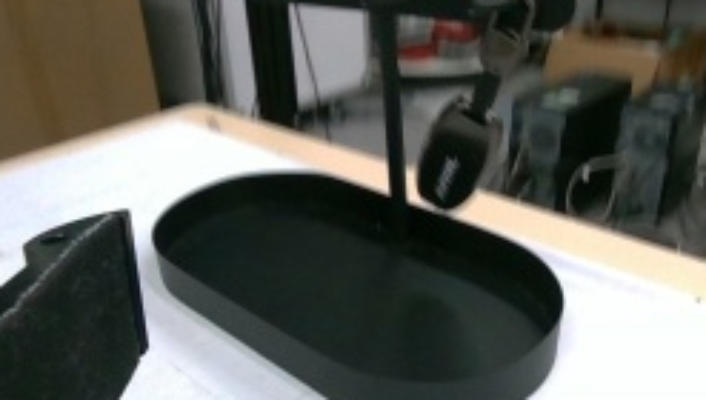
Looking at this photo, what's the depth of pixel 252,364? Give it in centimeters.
roughly 34.5 cm
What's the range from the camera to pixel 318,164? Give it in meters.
roughly 0.632 m
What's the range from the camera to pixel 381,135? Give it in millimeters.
roughly 2421 mm
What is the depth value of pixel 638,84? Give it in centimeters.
roughly 229.9 cm
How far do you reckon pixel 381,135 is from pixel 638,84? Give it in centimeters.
roughly 98.3 cm
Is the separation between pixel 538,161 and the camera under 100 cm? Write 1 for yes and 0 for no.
0
